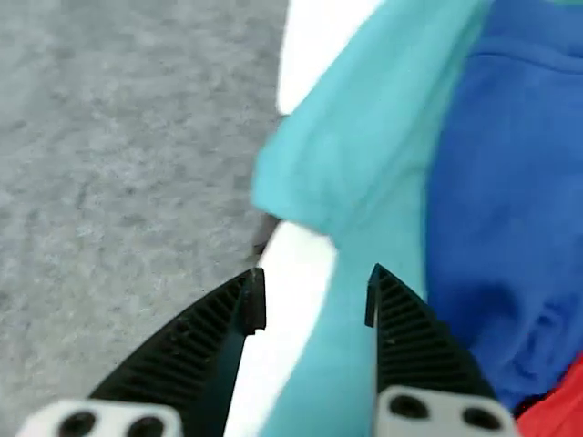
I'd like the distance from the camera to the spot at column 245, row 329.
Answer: 11.9 centimeters from the camera.
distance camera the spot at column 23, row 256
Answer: The camera is 19.7 centimeters from the spot at column 23, row 256.
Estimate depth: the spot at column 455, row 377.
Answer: The depth is 8.4 centimeters.
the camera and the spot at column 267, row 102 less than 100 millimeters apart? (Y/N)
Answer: N.
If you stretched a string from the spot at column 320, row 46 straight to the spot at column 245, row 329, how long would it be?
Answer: approx 14.0 centimeters
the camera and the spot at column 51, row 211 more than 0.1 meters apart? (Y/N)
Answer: Y.
